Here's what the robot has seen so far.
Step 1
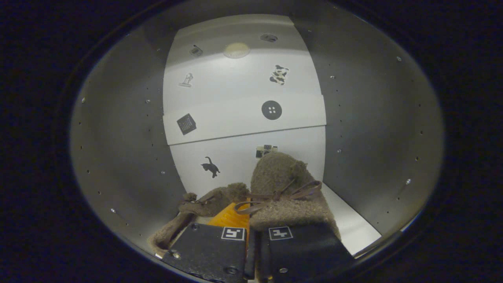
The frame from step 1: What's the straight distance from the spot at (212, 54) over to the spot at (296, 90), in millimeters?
about 202 mm
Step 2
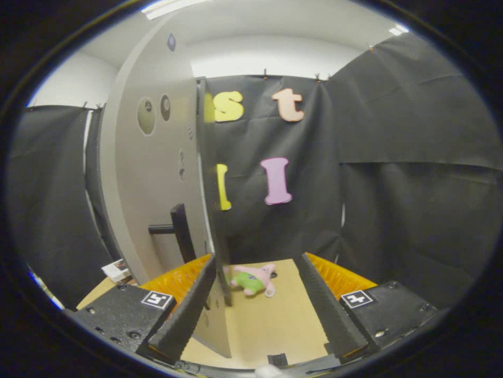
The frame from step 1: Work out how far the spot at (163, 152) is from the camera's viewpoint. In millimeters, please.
about 193 mm
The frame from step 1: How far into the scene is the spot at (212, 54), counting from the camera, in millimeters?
about 191 mm
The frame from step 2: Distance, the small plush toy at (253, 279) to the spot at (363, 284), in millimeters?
about 692 mm
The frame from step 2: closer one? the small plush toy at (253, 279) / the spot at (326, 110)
the small plush toy at (253, 279)
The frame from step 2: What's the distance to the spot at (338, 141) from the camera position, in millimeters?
about 955 mm
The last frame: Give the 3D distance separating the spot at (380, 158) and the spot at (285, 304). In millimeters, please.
about 892 mm
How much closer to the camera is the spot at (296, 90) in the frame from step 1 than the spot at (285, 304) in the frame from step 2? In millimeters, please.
323 mm
